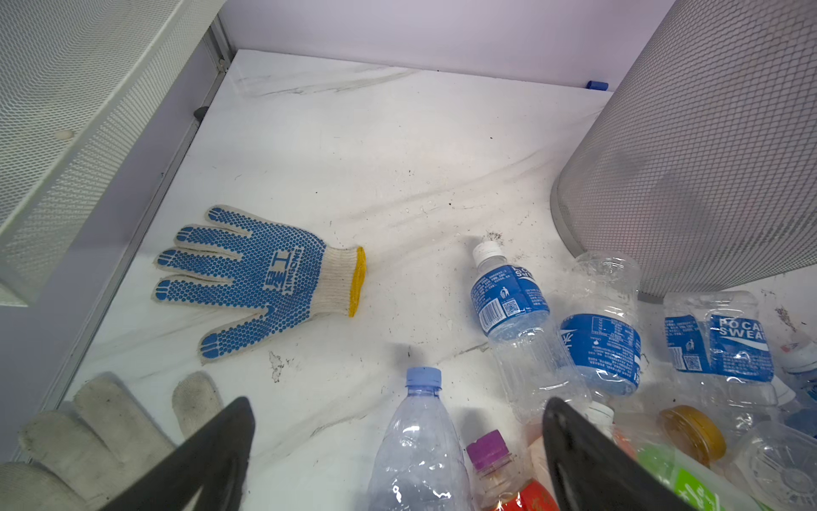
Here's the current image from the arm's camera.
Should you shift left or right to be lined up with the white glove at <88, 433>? Left, I think.
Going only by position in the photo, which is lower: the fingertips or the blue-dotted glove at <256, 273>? The fingertips are lower in the photo.
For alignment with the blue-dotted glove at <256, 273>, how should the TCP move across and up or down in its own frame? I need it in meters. It's 0.154 m to the left and 0.073 m down in the gripper's frame.
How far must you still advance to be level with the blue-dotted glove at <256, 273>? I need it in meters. Still 0.209 m.
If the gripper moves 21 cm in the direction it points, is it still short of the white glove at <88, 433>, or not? No
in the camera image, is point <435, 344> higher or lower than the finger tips In the camera image, point <435, 344> appears higher than the finger tips.
